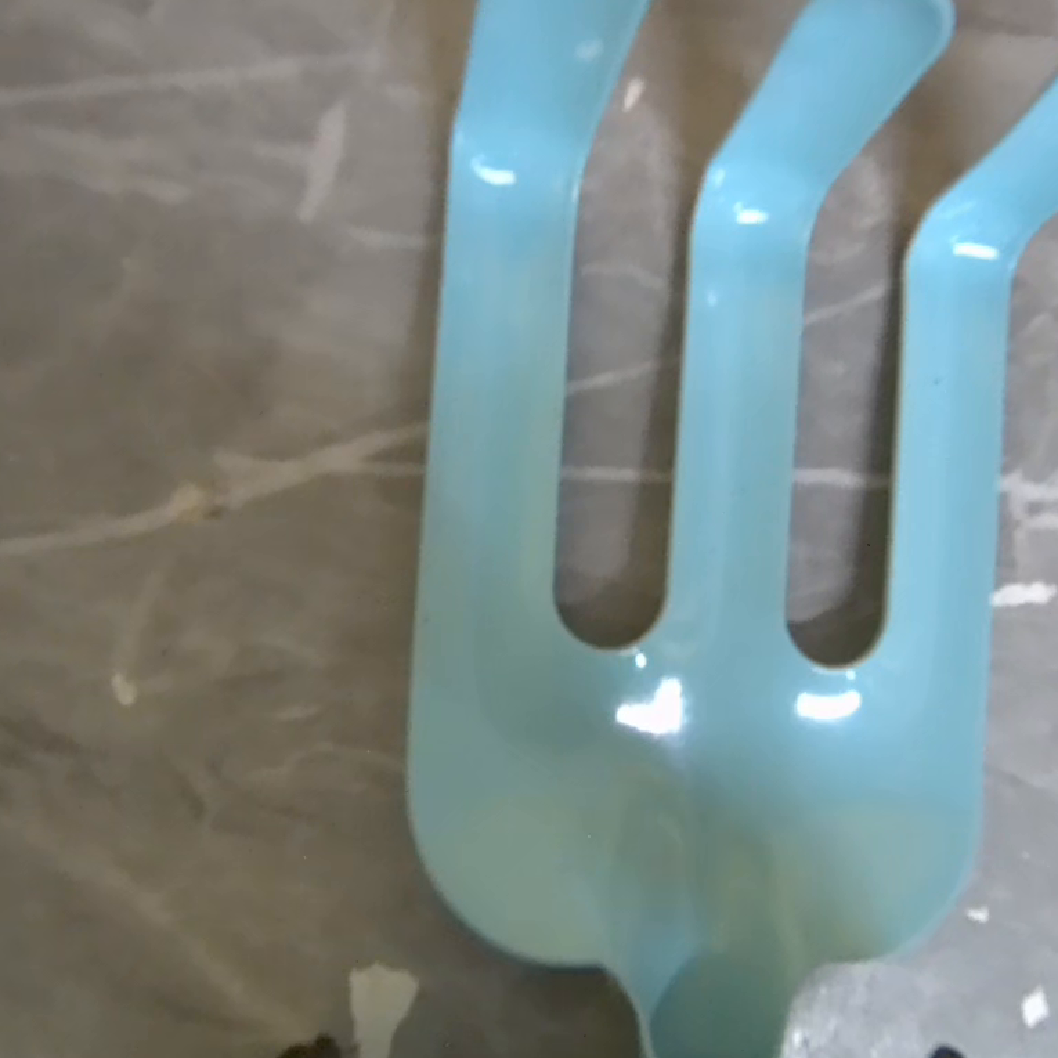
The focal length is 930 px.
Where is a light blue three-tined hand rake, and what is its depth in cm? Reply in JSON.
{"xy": [664, 867], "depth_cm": 9.8}
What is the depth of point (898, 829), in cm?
10.6
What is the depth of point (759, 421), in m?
0.101
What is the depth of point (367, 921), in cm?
9.8
